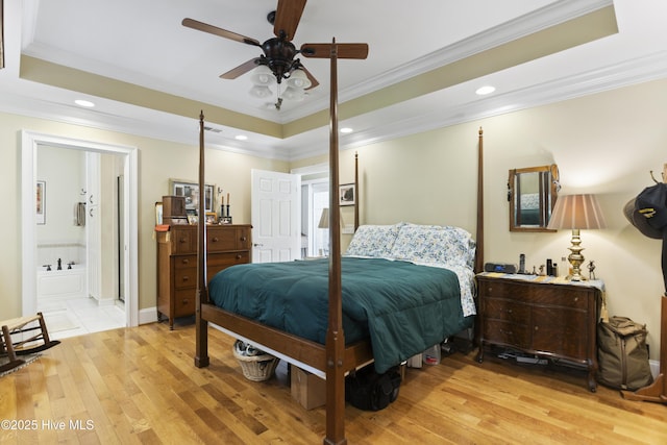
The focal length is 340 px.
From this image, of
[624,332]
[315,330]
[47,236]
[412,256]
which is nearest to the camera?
[315,330]

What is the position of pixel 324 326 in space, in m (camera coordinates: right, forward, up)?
(-0.05, 2.00, -0.61)

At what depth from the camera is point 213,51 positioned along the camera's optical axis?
3.05m

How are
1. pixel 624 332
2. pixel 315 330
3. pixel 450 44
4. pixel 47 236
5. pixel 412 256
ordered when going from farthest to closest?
pixel 47 236, pixel 412 256, pixel 450 44, pixel 624 332, pixel 315 330

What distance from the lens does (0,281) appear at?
132 inches

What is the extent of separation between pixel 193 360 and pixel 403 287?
2.00m

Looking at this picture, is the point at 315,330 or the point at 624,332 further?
the point at 624,332

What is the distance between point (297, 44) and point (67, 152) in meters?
5.53

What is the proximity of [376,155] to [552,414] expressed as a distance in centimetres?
325

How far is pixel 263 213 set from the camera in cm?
516

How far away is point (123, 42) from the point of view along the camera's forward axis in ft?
9.49

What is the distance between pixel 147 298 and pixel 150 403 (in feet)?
7.40

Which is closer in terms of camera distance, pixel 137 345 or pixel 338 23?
pixel 338 23

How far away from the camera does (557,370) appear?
2.86 m

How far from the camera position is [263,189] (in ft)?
16.9

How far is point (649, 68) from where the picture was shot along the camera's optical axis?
102 inches

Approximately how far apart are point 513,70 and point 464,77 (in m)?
0.39

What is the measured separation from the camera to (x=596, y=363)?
2.51m

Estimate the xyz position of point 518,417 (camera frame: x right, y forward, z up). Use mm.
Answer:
(1158, 2150, -1220)

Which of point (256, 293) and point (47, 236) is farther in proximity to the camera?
point (47, 236)

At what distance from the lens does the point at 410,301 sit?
2.35m

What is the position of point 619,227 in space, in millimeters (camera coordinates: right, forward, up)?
(2297, 2758, -42)

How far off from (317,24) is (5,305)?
396 centimetres
